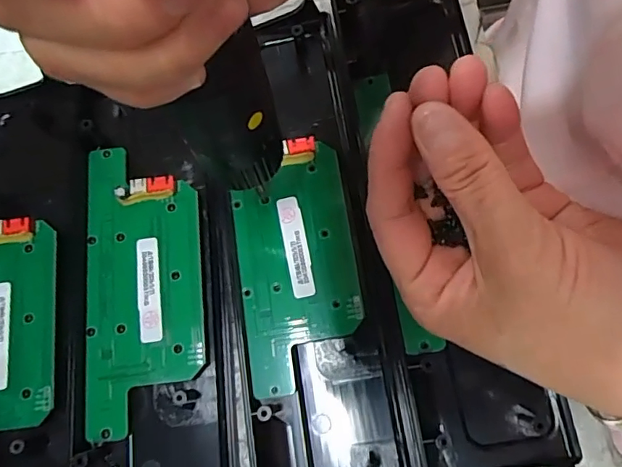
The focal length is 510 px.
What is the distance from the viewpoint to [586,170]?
18.8 centimetres

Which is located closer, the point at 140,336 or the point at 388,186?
the point at 388,186

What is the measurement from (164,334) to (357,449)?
101 millimetres

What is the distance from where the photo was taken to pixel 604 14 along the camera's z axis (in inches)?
5.60

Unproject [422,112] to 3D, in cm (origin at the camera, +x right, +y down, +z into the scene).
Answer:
(3.4, -3.7, 15.4)

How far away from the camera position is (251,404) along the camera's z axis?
22.0 cm

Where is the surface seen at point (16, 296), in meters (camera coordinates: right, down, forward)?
(-0.140, 0.030, 0.242)

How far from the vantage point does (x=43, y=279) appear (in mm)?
244

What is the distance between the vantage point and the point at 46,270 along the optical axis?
245 millimetres

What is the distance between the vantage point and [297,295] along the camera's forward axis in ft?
0.77

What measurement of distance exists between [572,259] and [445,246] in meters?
0.04

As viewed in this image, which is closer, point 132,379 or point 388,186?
point 388,186

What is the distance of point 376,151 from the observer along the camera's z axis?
161mm

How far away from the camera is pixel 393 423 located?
0.744ft

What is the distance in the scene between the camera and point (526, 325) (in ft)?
0.49

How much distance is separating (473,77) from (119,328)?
0.18 meters

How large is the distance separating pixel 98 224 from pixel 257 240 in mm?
78

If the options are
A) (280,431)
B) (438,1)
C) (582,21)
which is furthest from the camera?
(438,1)

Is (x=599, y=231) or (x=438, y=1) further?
(x=438, y=1)

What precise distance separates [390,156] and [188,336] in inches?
5.12

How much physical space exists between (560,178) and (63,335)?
0.23 meters

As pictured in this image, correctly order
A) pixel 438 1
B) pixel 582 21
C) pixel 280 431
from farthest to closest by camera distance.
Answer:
1. pixel 438 1
2. pixel 280 431
3. pixel 582 21

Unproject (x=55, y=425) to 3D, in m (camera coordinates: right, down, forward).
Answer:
(-0.114, 0.085, 0.227)
